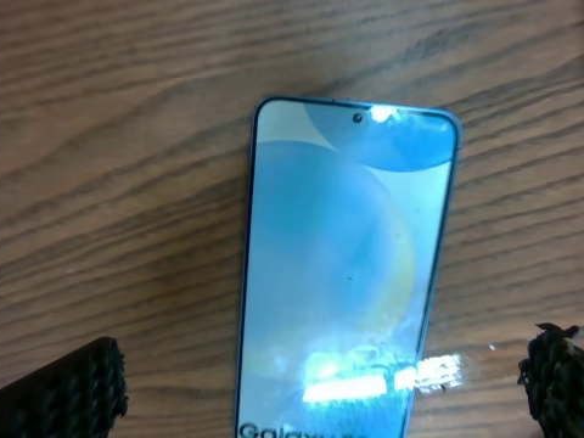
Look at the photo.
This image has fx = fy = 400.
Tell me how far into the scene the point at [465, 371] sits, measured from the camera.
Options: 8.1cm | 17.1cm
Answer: 17.1cm
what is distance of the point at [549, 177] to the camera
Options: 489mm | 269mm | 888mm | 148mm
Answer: 148mm
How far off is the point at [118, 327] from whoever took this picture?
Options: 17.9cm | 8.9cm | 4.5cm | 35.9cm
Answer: 17.9cm
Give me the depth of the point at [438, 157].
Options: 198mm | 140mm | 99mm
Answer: 140mm
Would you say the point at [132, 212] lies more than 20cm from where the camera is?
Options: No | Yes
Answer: No
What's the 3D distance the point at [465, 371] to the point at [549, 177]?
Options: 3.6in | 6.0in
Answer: 3.6in
